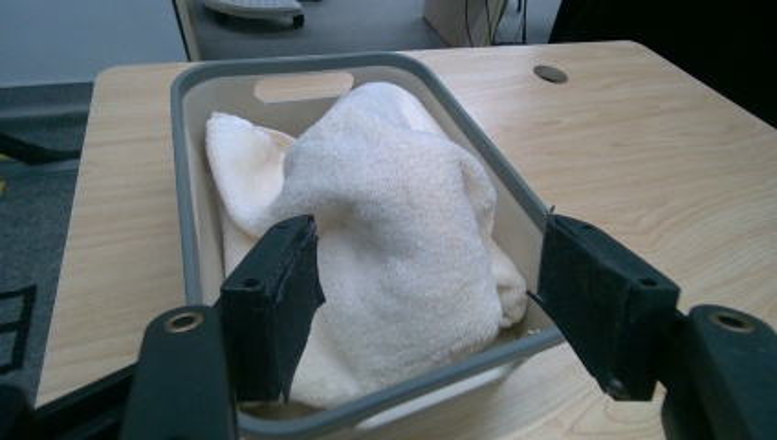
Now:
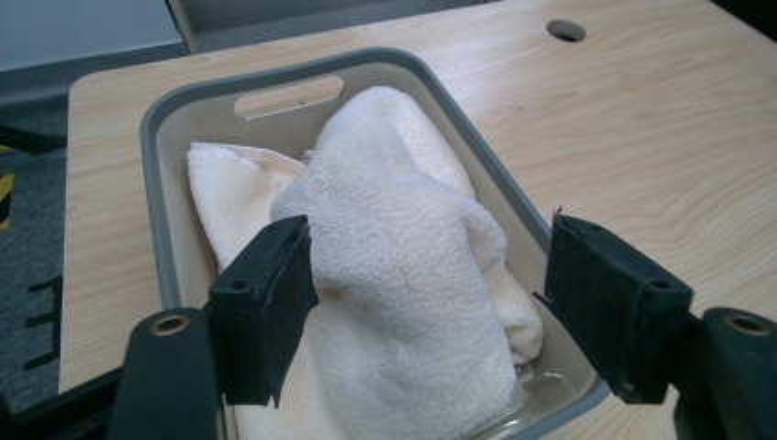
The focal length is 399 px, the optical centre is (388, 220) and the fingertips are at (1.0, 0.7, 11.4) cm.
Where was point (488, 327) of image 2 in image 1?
[478, 256]
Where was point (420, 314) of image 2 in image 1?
[419, 228]
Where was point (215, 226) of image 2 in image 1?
[228, 179]
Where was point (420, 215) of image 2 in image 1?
[423, 149]
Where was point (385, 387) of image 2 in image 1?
[382, 302]
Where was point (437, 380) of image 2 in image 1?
[431, 292]
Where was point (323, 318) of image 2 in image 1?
[326, 250]
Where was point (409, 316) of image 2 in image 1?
[409, 230]
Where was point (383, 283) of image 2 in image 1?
[387, 199]
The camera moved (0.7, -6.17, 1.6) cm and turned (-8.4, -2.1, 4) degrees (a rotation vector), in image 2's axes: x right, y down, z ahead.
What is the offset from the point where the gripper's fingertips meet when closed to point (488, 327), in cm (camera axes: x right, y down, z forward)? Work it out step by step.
In image 1: (478, 256)
Lens distortion: small
With the camera's turn undone = (478, 256) rotated by (8.4, 2.1, -4) degrees = (494, 191)
Shift in y = 191 − 327 = -136 px
Pixels from centre = 191 − 220 = -29 px
Depth = (focal length × move down − pixels from centre × move ahead) ÷ shift = (399 × (-6.17) − (-29) × 1.6) ÷ (-136) = (-2461.83 − (-46.4)) ÷ (-136) = -2415.43 ÷ (-136) = 17.8 cm
Right of the camera = (x − centre x) × depth ÷ focal length = (488 − 388) × 17.8 ÷ 399 = 4.5 cm
Down from the camera = (y − centre y) × depth ÷ focal length = (327 − 220) × 17.8 ÷ 399 = 4.8 cm
Offset = (right, down, depth) − fingertips = (4.5, 4.8, 17.8) − (1.0, 0.7, 11.4) = (3.5, 4.1, 6.4) cm
Between the fingers? no
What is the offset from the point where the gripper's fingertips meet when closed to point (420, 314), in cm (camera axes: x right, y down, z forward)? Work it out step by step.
In image 1: (419, 228)
Lens distortion: small
With the camera's turn undone = (419, 228) rotated by (8.4, 2.1, -4) degrees = (433, 166)
Shift in y = 166 − 314 = -148 px
Pixels from centre = 166 − 220 = -54 px
Depth = (focal length × move down − pixels from centre × move ahead) ÷ shift = (399 × (-6.17) − (-54) × 1.6) ÷ (-148) = (-2461.83 − (-86.4)) ÷ (-148) = -2375.43 ÷ (-148) = 16.1 cm
Right of the camera = (x − centre x) × depth ÷ focal length = (420 − 388) × 16.1 ÷ 399 = 1.3 cm
Down from the camera = (y − centre y) × depth ÷ focal length = (314 − 220) × 16.1 ÷ 399 = 3.8 cm
Offset = (right, down, depth) − fingertips = (1.3, 3.8, 16.1) − (1.0, 0.7, 11.4) = (0.3, 3.1, 4.7) cm
Between the fingers? no
